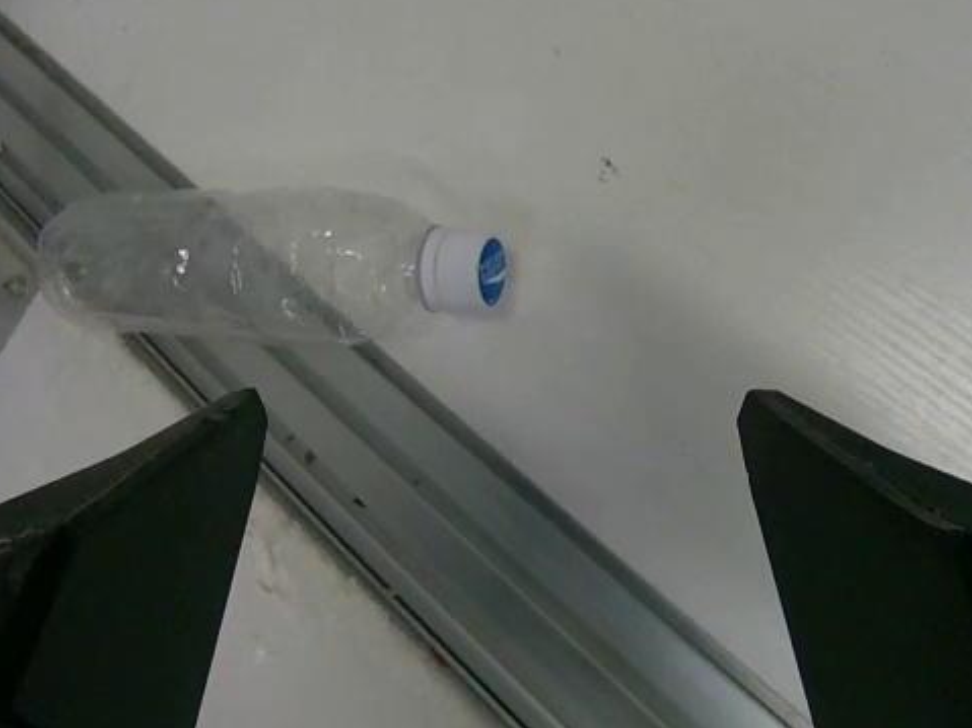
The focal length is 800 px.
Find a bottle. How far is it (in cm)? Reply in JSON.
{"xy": [303, 262], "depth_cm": 29.7}
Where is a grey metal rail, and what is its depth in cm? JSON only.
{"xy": [587, 662], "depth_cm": 29.0}
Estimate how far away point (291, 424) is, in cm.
35.3
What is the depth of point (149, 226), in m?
0.325
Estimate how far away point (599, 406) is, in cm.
30.1
